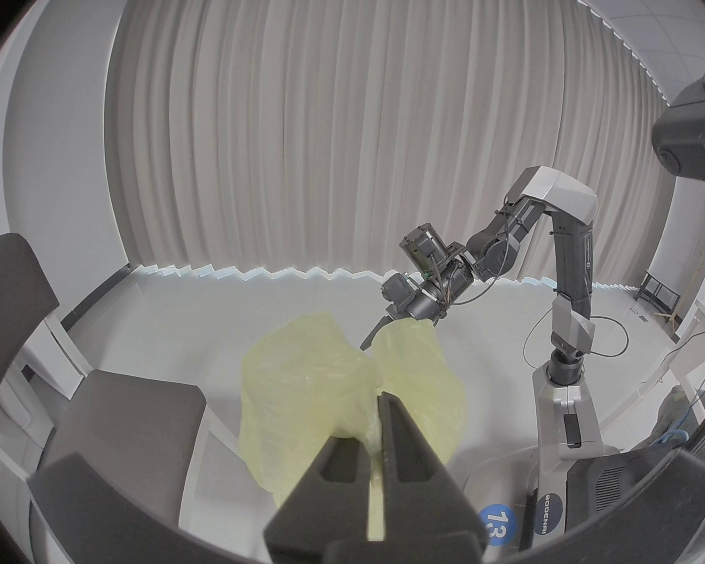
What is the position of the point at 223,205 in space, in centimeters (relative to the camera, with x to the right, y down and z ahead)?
(-88.8, -51.4, 133.1)

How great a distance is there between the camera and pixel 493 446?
0.587 m

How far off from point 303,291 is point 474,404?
113.9 cm

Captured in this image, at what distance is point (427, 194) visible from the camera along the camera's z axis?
1.276 m

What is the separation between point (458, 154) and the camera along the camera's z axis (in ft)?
3.699

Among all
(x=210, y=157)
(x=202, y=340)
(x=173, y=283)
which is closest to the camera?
(x=202, y=340)

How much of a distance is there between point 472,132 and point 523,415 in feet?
5.064

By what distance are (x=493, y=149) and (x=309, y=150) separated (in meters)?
1.148

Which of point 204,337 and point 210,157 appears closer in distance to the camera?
point 204,337

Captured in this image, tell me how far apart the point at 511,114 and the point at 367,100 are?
91.6 centimetres

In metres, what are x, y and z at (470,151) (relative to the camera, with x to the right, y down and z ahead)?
(0.721, -0.814, 1.111)

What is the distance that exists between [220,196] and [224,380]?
115.6 centimetres

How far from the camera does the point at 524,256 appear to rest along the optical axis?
1.505 m

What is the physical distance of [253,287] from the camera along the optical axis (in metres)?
1.419

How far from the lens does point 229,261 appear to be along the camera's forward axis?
1529 mm

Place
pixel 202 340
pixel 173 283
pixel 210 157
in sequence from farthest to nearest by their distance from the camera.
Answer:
pixel 173 283 > pixel 210 157 > pixel 202 340

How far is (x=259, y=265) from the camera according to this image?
156.8 cm

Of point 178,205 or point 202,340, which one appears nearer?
point 202,340

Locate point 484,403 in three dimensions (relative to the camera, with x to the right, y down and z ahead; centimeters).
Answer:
(54.8, 51.7, 74.6)

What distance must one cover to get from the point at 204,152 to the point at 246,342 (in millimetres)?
1203

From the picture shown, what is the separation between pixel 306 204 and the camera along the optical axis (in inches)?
52.62

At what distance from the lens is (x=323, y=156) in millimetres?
1187
